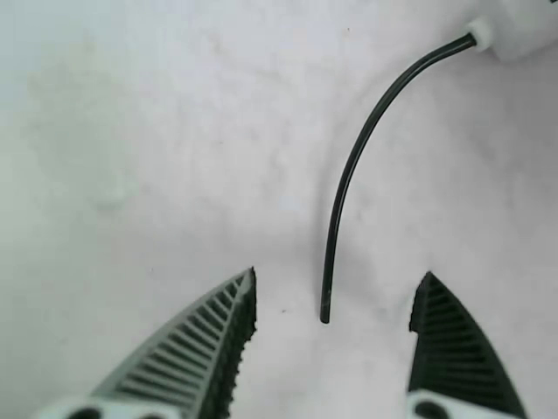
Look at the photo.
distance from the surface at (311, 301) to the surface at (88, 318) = 9.6cm.
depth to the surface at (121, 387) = 8.2cm.
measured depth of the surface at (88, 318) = 16.9cm.
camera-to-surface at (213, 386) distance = 8.6cm.
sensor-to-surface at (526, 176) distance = 14.9cm.
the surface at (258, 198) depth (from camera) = 16.2cm.
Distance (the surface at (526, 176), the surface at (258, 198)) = 10.3cm.
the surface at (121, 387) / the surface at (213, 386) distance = 1.9cm.
